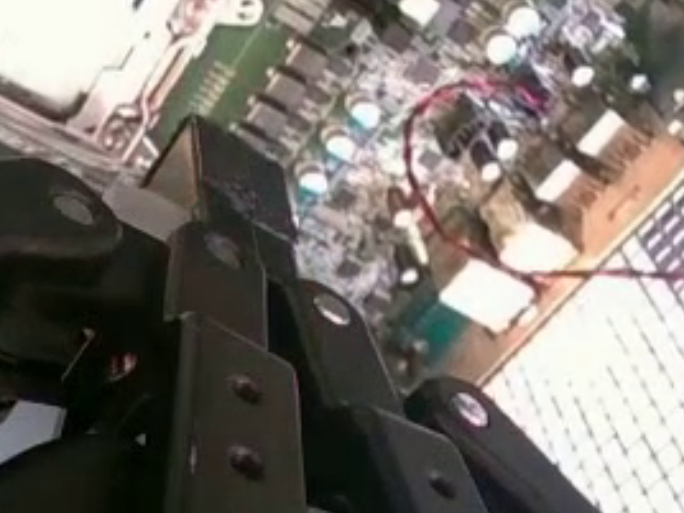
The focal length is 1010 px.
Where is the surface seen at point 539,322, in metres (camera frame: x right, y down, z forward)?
(0.055, 0.019, 0.304)

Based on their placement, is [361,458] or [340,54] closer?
[361,458]

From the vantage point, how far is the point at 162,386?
0.091 meters

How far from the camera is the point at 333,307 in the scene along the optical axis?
12.7cm

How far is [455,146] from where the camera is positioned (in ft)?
0.975

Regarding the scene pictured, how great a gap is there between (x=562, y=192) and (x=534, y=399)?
60mm

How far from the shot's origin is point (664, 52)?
29.3 centimetres

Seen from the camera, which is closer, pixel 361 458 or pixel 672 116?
pixel 361 458

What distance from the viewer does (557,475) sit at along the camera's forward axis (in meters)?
0.116

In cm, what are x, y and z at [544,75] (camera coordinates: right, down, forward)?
(5.6, -5.2, 29.7)

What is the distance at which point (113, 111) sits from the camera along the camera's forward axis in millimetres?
281

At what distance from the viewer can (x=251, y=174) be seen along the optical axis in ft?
0.473

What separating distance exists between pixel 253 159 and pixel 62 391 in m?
0.055

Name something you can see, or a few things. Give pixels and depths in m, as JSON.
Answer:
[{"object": "cpu", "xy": [37, 1], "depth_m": 0.258}]

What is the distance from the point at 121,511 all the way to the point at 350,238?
244 mm

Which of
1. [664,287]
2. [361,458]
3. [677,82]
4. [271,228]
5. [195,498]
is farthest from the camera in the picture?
[677,82]

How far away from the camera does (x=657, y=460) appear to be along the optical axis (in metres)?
0.248
